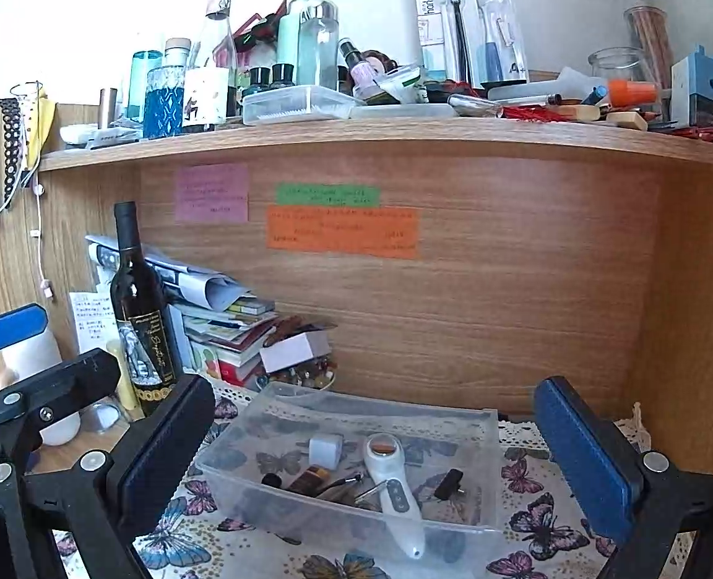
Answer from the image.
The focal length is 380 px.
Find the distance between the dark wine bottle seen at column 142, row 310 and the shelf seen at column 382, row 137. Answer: 13.2 inches
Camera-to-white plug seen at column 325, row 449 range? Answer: 14.9 inches
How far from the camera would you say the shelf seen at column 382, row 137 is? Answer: 9.2 inches
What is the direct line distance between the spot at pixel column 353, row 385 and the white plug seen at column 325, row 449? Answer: 7.0 inches
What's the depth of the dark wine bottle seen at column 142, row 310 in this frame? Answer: 15.5 inches
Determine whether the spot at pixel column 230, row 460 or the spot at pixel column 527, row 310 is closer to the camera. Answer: the spot at pixel column 230, row 460
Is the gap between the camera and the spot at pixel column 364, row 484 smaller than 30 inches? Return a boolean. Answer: true
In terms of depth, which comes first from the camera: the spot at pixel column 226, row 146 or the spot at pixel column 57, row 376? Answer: the spot at pixel column 57, row 376
